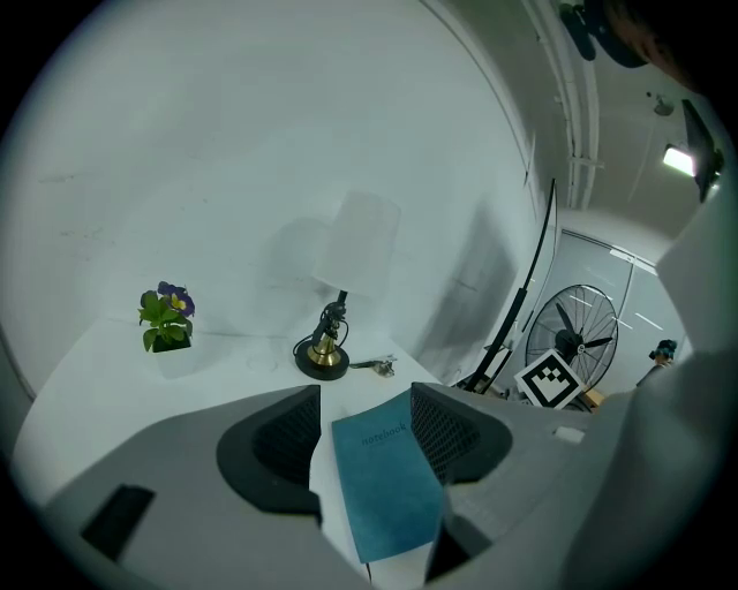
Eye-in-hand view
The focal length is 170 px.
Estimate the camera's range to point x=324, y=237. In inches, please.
15.6in
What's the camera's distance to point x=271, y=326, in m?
0.404m
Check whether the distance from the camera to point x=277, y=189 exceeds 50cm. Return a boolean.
false
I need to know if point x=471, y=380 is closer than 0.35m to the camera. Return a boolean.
false
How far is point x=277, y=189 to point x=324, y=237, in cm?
15.0cm
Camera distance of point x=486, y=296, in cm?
117.4cm
